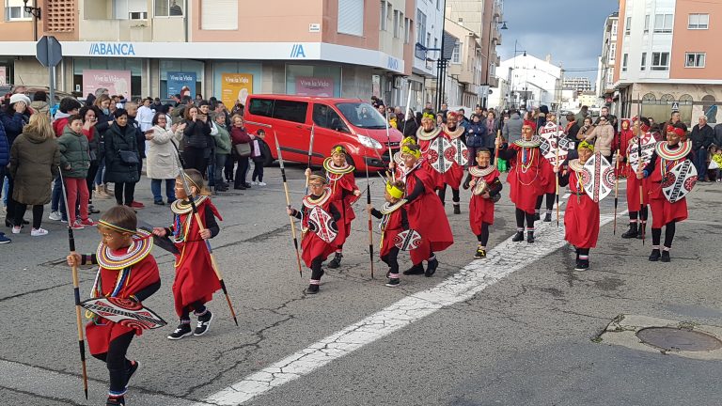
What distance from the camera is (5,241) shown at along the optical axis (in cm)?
955

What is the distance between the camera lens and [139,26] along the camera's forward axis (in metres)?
30.8

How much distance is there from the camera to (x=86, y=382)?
4949mm

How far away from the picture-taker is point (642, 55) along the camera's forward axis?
199 feet

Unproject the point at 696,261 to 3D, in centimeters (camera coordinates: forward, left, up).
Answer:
(973, -455, -80)

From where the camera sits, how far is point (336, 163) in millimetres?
8656

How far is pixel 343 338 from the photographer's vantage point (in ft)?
20.2

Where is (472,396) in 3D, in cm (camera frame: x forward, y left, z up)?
(497, -77, -134)

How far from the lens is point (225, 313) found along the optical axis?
6.87 metres

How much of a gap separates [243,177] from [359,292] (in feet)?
28.2

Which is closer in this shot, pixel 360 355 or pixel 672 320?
pixel 360 355

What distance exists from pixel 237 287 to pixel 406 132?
11182mm

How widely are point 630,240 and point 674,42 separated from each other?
175ft

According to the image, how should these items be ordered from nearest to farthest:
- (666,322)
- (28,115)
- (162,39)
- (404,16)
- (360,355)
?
(360,355), (666,322), (28,115), (162,39), (404,16)

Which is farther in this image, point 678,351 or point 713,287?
point 713,287

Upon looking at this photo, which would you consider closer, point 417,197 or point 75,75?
point 417,197

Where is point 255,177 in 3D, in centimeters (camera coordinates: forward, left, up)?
(1662, 245, 60)

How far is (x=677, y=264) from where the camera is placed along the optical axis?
9547 mm

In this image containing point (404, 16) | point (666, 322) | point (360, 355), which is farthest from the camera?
point (404, 16)

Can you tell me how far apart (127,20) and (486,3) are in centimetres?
5266

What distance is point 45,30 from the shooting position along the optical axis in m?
32.6

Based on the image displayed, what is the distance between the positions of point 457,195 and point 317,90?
17261 mm

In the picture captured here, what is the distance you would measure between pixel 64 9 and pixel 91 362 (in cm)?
3058
